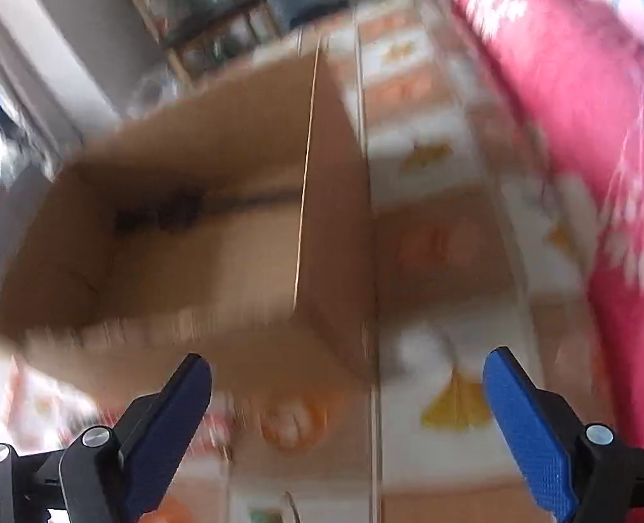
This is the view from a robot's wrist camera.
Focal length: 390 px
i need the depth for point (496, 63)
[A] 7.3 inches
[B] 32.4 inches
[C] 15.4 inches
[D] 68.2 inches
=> [C]
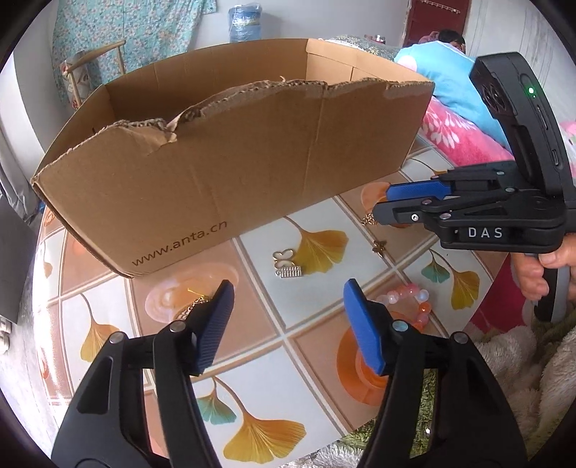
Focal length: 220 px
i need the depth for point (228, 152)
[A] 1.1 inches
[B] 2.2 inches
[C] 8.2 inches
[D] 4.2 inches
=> [D]
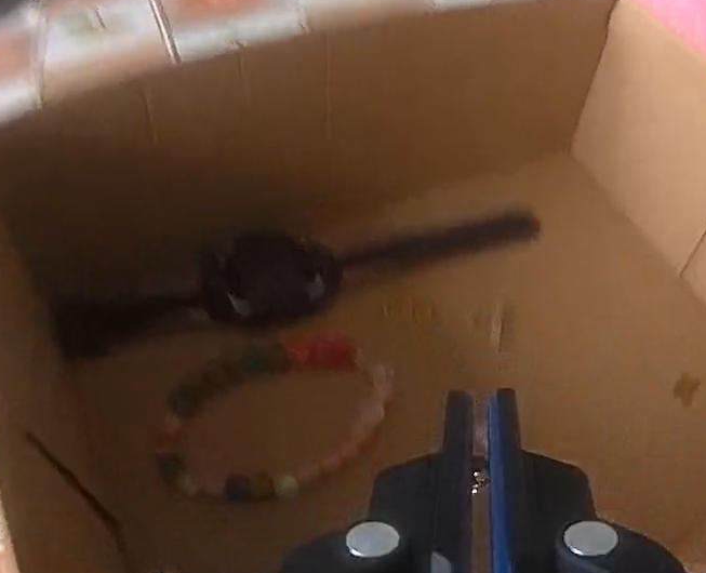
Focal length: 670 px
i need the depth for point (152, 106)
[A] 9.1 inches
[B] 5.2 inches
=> [A]
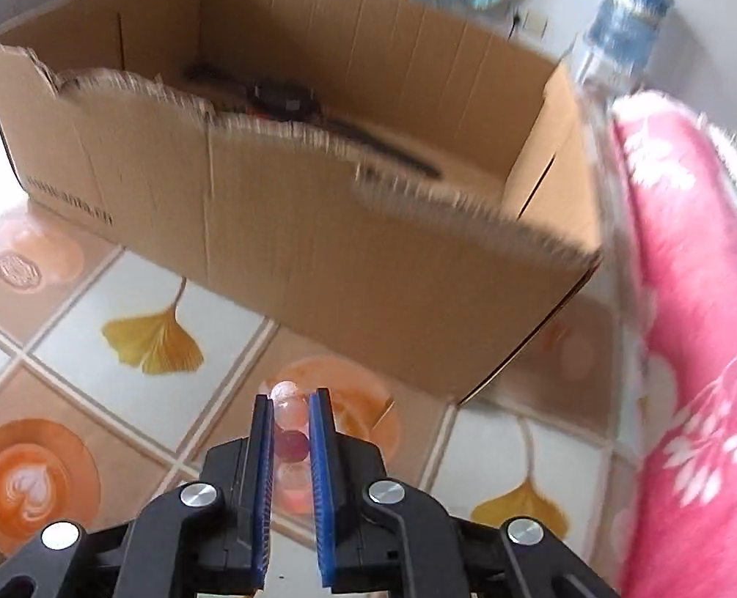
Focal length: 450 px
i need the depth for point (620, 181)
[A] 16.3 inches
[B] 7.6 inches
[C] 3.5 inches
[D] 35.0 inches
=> [A]
